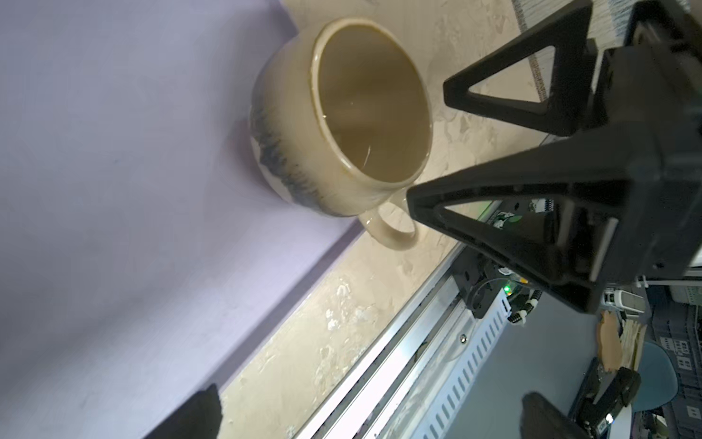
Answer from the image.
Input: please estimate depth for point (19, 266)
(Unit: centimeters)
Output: 15.0 cm
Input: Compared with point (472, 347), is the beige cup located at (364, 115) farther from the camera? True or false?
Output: false
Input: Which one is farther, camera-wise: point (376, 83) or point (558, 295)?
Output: point (376, 83)
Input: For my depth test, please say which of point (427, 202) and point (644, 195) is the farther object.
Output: point (427, 202)
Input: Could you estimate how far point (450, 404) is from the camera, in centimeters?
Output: 31.1 cm
